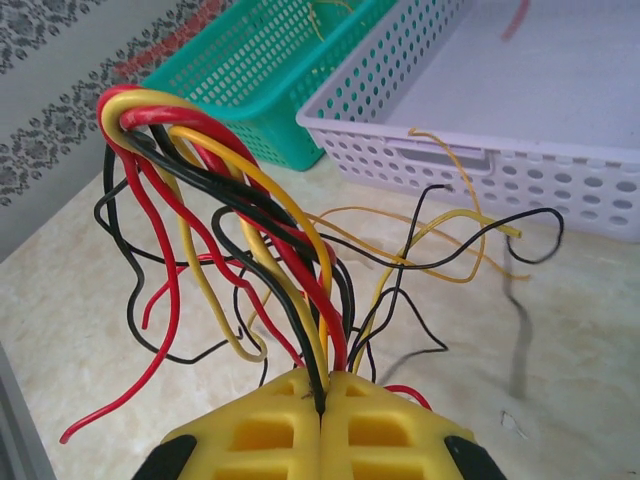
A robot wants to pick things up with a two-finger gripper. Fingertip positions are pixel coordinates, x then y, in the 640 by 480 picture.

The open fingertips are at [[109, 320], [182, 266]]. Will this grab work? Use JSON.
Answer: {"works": false, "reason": "slips"}

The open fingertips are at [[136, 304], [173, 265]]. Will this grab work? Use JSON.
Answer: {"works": true}

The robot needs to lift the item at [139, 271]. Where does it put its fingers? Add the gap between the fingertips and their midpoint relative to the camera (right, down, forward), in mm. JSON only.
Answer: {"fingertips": [[97, 347], [163, 259]], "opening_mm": 87, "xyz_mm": [-158, 48, 328]}

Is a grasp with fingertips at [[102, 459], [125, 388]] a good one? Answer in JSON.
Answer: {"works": true}

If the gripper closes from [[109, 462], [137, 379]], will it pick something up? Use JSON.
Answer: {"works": true}

